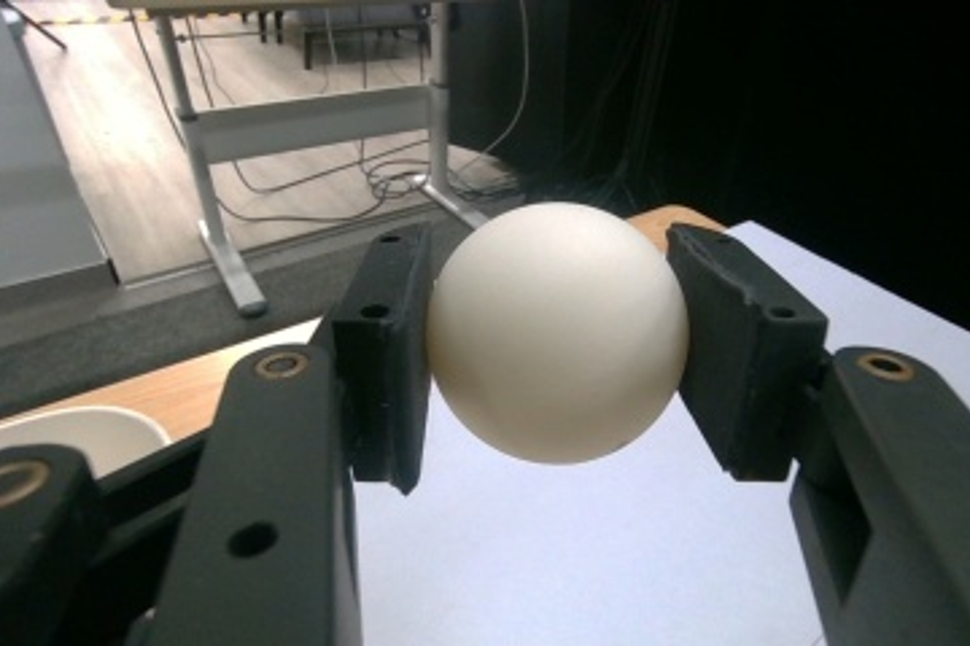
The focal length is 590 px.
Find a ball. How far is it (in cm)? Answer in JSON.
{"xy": [556, 305], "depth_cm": 9.5}
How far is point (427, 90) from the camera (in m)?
1.933
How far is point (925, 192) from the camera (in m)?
1.130
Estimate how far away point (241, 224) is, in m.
1.921
